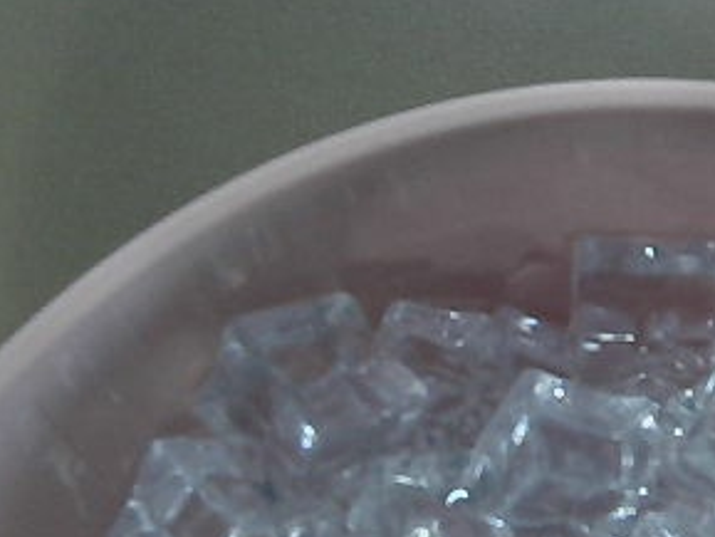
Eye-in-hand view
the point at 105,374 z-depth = 148 mm
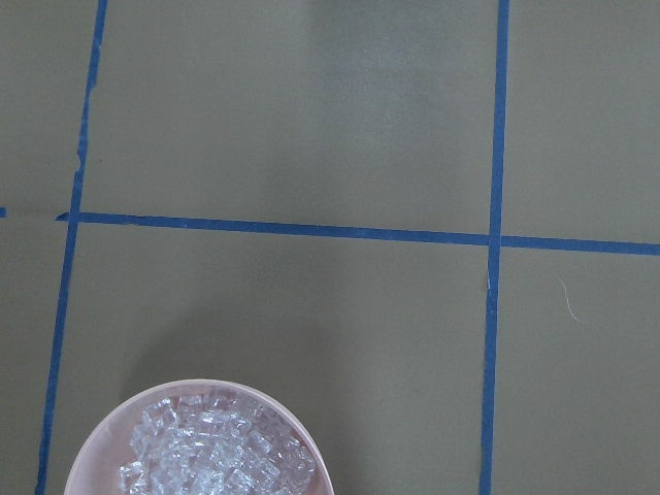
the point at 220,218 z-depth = 459 mm
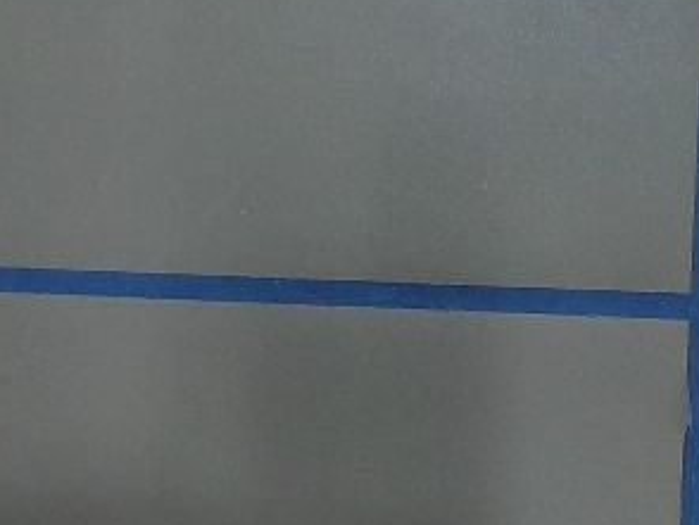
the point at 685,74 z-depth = 417 mm
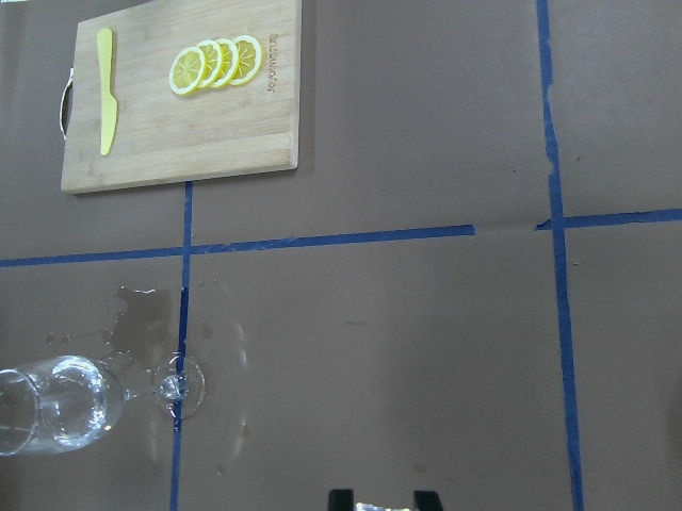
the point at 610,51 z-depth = 444 mm
